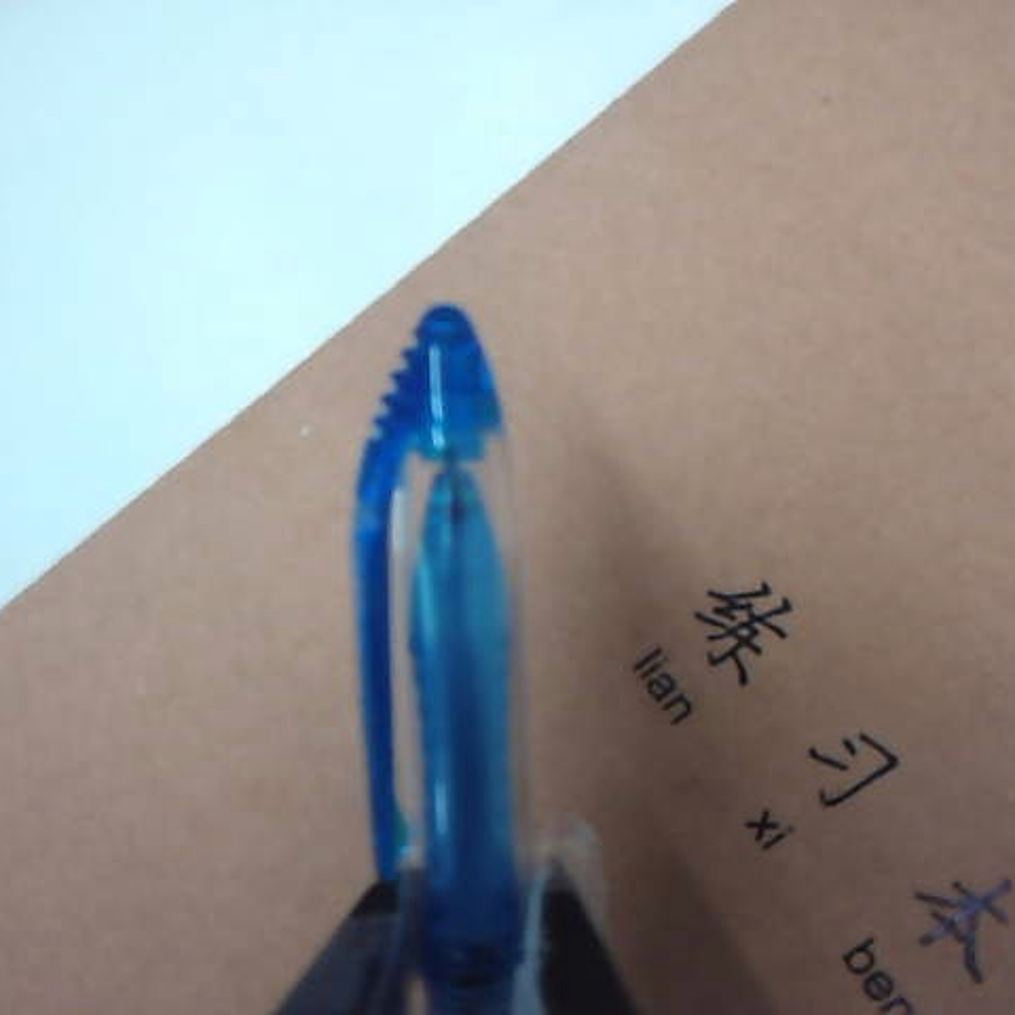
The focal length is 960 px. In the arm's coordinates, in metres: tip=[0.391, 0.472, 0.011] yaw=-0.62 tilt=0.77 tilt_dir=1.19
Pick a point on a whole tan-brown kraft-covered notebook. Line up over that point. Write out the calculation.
Whole tan-brown kraft-covered notebook: at (842, 318)
Spot straight below the gripper: (470, 871)
Offset right in the picture ~ 0.041 m
Offset up in the picture ~ 0.071 m
Picture right, in the arm's axes = (cos(yaw), sin(yaw)) = (cos(-0.62), sin(-0.62)) = (0.814, -0.581)
Picture up, in the arm's axes = (-sin(yaw), cos(yaw)) = (0.581, 0.814)
Move = offset right * picture right + offset up * picture up = 0.041 * (0.814, -0.581) + 0.071 * (0.581, 0.814) = (0.075, 0.034) m
Goal = tip + move = (0.391, 0.472) + (0.075, 0.034) = (0.466, 0.506) m
Distance to move = sqrt(0.075**2 + 0.034**2) = 0.082 m
Lined up before moving (within 0.02 m)? 0.082 >= 0.02, so no
